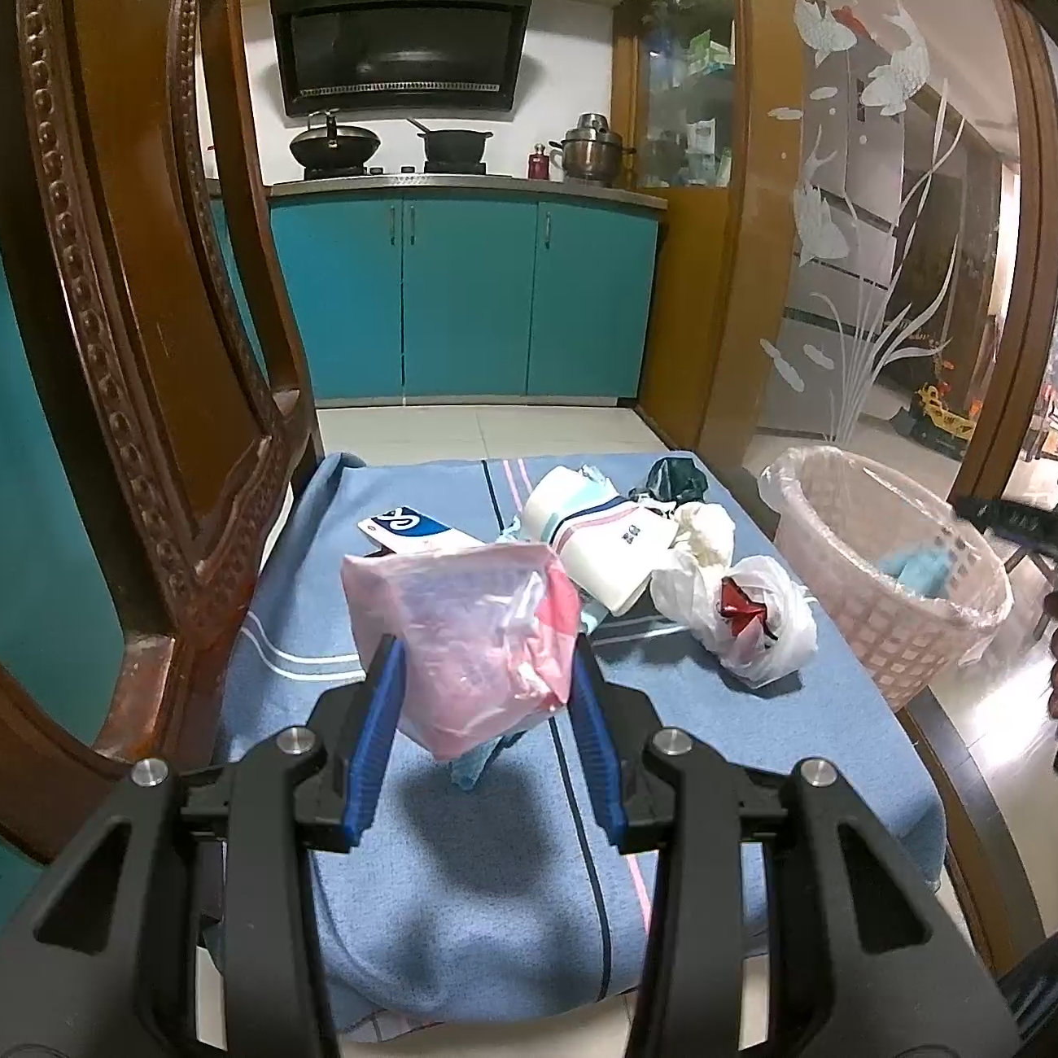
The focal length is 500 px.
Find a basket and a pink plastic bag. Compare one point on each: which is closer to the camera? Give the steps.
Basket: pixel (847, 509), depth ≈ 45.4 cm
Pink plastic bag: pixel (485, 622), depth ≈ 11.8 cm
Depths: 11.8 < 45.4
Closer: pink plastic bag
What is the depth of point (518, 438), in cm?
152.7
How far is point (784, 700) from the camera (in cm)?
25.5
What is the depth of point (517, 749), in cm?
24.1
